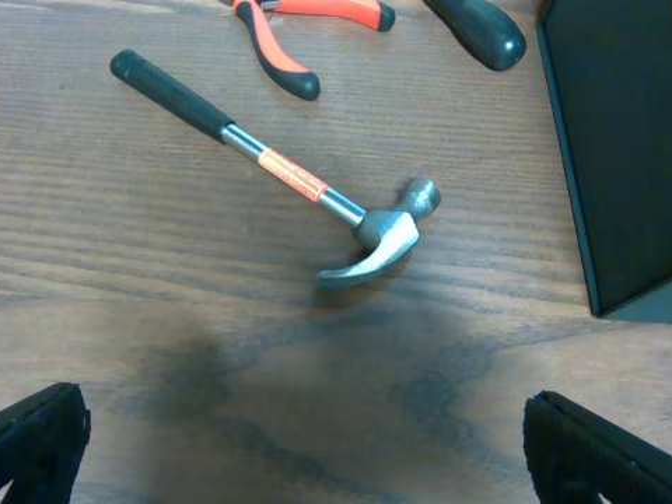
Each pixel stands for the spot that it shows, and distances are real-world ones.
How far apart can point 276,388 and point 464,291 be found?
3.35 inches

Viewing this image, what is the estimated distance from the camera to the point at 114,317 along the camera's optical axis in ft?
0.58

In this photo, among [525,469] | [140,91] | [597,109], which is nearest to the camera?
[525,469]

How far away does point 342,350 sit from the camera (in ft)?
0.58

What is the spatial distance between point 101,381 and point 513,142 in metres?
0.21

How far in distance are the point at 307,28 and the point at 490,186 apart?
0.14 meters

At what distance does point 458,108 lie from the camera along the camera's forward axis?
236 mm

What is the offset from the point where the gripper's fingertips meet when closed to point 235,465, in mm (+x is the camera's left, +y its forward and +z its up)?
(28, 62, -41)

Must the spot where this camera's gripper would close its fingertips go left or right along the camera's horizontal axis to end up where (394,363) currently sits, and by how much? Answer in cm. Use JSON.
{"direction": "right", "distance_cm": 2.9}

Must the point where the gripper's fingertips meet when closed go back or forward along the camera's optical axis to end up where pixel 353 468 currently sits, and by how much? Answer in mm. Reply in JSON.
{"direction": "forward", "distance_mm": 64}

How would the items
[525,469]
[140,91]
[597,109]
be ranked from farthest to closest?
[140,91]
[597,109]
[525,469]

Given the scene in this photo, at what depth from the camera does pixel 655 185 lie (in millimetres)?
158

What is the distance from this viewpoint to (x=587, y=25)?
21.3 cm

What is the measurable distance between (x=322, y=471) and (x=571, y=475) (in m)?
0.10

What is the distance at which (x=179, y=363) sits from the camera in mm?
172

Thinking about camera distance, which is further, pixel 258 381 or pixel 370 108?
pixel 370 108

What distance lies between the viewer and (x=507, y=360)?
178 millimetres

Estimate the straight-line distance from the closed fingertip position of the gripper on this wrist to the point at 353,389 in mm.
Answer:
78

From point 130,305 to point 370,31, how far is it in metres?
0.20

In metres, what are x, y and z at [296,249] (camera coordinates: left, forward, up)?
(0.017, 0.195, 0.001)

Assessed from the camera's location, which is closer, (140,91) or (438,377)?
(438,377)

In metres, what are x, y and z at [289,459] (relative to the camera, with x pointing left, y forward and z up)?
(0.017, 0.159, -0.073)

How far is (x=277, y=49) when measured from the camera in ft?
0.77

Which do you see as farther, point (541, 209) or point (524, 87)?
point (524, 87)

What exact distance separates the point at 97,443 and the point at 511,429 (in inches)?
5.88

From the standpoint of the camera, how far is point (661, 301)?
0.17 m

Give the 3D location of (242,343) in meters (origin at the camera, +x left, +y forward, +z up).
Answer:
(0.037, 0.176, -0.036)
